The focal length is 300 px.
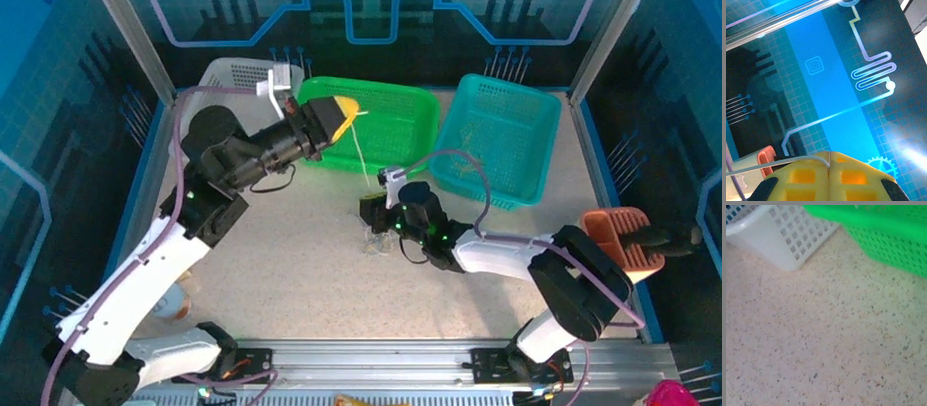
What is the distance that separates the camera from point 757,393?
28.6 centimetres

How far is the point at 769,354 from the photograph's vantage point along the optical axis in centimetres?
31.3

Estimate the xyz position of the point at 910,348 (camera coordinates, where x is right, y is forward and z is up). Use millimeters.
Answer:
(70, 243, -36)

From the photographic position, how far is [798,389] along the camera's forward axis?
0.267 meters

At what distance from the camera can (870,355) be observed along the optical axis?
25.6cm

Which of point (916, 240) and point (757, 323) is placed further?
point (757, 323)

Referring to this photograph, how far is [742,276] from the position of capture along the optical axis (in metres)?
0.439

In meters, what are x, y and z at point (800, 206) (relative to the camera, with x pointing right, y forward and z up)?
(-0.027, 0.324, 0.105)

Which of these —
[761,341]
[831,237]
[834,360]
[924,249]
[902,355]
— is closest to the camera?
[924,249]

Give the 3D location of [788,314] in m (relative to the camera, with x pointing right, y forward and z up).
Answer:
(-0.043, 0.340, -0.010)

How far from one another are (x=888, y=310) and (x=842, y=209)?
0.334 ft

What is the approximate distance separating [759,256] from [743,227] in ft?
0.414

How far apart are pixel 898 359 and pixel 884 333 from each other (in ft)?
0.101

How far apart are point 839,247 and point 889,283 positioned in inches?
4.02

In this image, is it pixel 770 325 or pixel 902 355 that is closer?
pixel 902 355

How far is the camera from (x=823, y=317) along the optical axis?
1.024 ft

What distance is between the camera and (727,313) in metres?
0.398

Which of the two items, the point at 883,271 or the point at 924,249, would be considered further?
the point at 883,271

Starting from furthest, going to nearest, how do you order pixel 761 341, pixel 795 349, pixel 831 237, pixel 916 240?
pixel 831 237 > pixel 761 341 > pixel 795 349 > pixel 916 240

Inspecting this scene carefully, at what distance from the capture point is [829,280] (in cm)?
34.5

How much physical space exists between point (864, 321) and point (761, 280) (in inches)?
7.21

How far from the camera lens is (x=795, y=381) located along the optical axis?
275 millimetres

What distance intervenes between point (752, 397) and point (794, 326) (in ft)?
0.279
